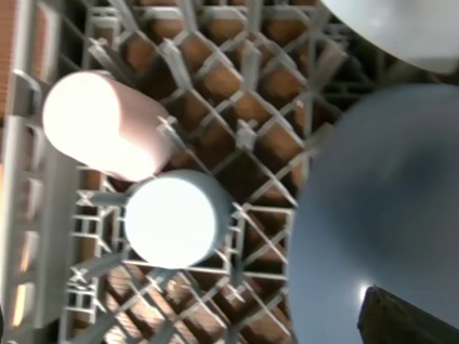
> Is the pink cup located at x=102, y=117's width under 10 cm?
yes
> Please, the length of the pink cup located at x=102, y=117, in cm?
10.3 cm
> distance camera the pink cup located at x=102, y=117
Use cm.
22.5 cm
